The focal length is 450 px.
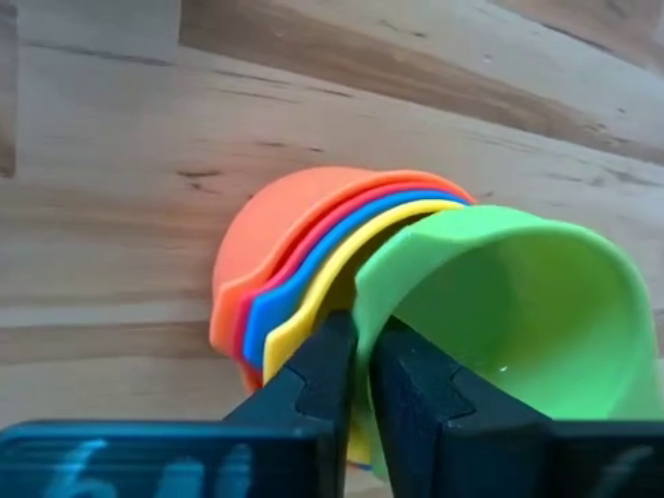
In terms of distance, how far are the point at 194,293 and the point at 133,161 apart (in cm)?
4.9

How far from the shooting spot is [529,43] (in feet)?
0.637

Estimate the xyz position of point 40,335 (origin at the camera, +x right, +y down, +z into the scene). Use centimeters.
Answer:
(-9.0, 2.7, 13.5)

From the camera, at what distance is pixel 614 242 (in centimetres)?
26.8

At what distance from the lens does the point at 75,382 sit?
0.144 meters

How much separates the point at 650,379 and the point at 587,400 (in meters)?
0.016

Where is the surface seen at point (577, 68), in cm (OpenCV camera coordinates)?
(11.6, -8.5, 21.3)

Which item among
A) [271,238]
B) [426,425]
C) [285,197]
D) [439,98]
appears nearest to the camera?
[426,425]

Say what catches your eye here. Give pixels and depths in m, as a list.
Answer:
- green cup (513, 311): 0.124 m

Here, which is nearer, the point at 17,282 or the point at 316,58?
the point at 17,282

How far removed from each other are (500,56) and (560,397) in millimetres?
139

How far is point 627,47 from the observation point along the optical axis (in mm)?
225

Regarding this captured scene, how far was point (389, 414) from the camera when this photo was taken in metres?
0.084

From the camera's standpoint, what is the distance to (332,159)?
0.166 m

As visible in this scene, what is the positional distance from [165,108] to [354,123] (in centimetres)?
6.7

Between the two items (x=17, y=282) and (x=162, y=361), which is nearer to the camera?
(x=17, y=282)

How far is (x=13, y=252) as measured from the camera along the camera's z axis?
0.126 meters

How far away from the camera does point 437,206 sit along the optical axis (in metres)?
0.111
